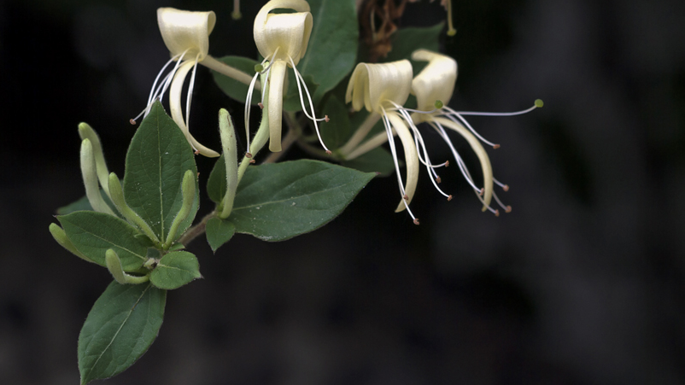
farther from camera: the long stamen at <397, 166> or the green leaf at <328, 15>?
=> The green leaf.
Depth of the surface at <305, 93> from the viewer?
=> 14.8 centimetres.
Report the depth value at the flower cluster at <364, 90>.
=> 14.6 centimetres.
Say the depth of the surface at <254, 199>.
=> 14.1 centimetres.
